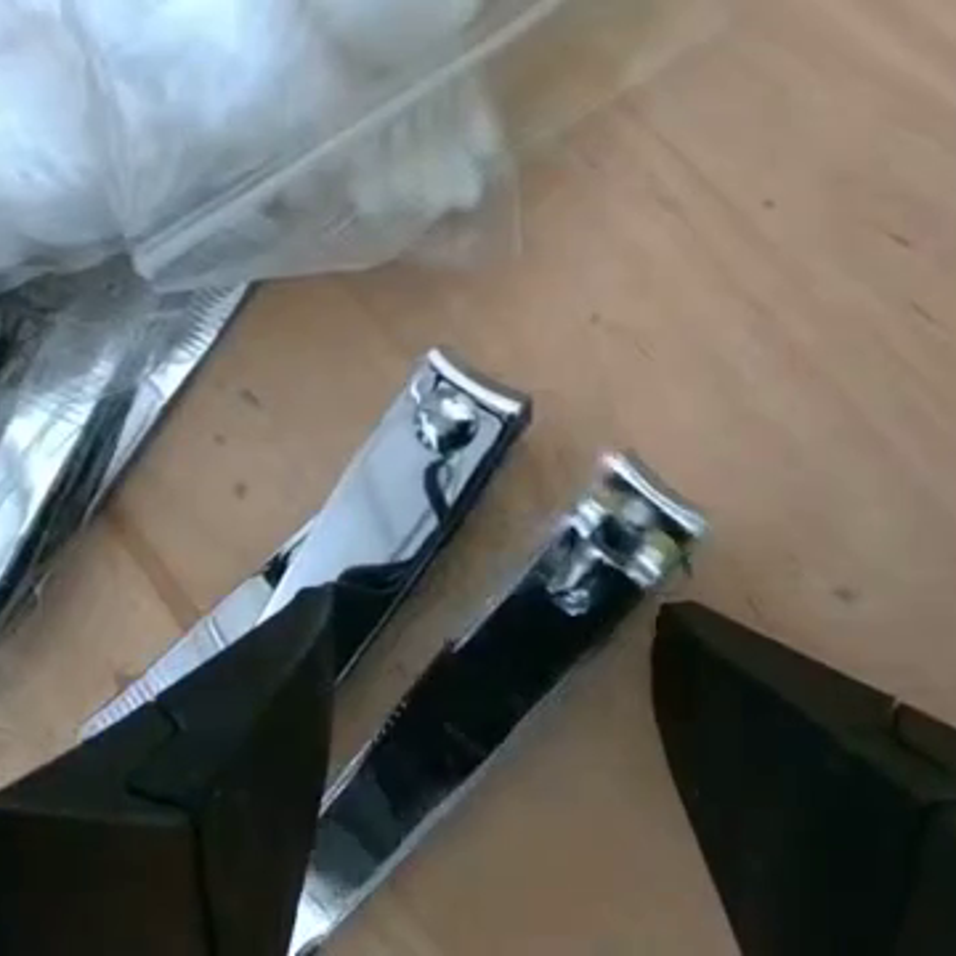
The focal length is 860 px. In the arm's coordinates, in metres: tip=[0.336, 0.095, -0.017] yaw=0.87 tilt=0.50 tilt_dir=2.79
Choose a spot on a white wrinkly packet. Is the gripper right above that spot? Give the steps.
White wrinkly packet: pixel (126, 120)
Going straight down, the gripper lands at: (488, 626)
Gap right in the image ≈ -0.039 m
Gap up in the image ≈ 0.059 m
Image right, in the arm's axes = (cos(yaw), sin(yaw)) = (cos(0.87), sin(0.87)) = (0.645, 0.764)
Image up, in the arm's axes = (-sin(yaw), cos(yaw)) = (-0.764, 0.645)
Move = gap right × image right + gap up × image up = -0.039 × (0.645, 0.764) + 0.059 × (-0.764, 0.645) = (-0.070, 0.008) m
New position = tip + move = (0.336, 0.095) + (-0.070, 0.008) = (0.266, 0.103) m
Distance to move = √((-0.070)² + 0.008²) = 0.070 m
Lined up (within 0.02 m)? 0.070 ≥ 0.02, so no
